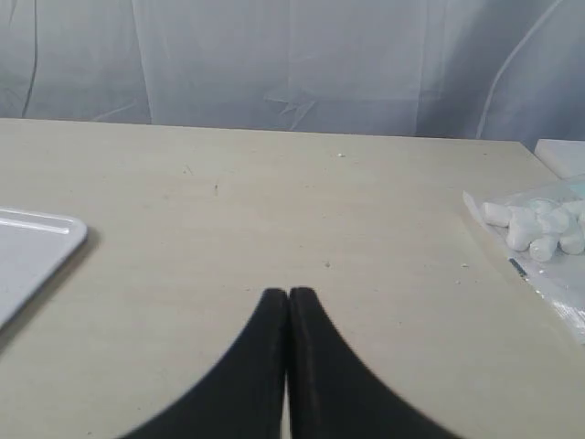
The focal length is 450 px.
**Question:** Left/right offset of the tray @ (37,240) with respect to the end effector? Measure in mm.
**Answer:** left: 236 mm

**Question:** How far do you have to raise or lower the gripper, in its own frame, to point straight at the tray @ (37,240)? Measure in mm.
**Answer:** down: 112 mm

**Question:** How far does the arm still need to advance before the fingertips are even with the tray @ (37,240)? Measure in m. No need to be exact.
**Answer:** 0.29 m

